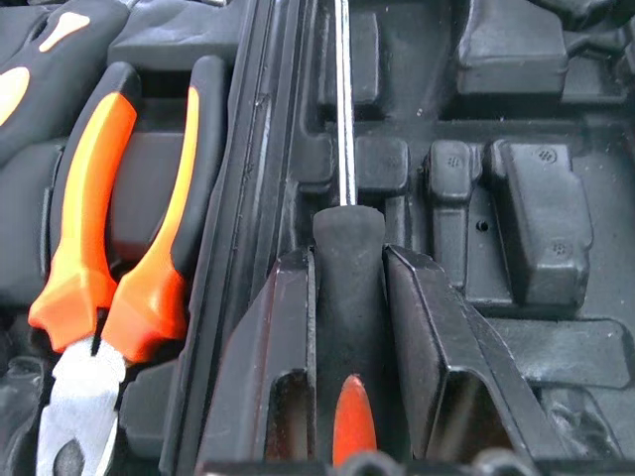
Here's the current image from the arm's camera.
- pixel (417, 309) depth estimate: 0.07 m
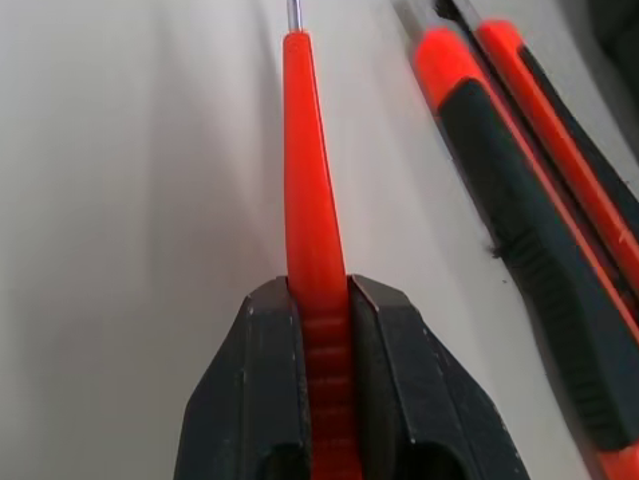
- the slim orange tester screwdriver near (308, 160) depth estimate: 0.11 m
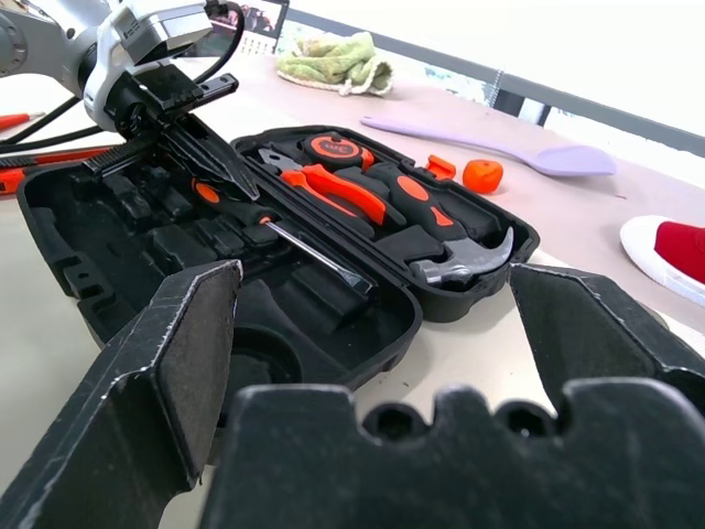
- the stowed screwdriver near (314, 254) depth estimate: 0.26 m
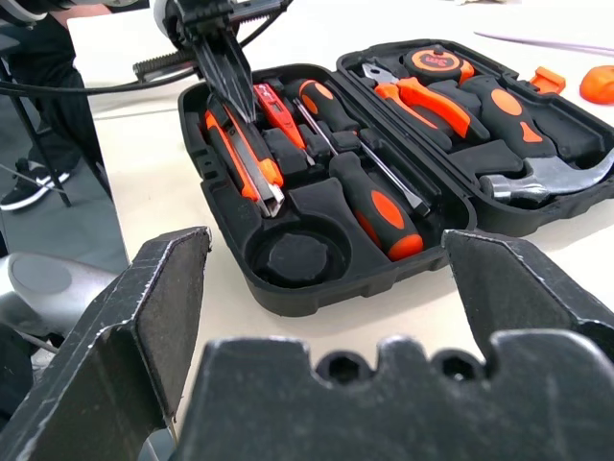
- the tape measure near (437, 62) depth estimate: 0.36 m
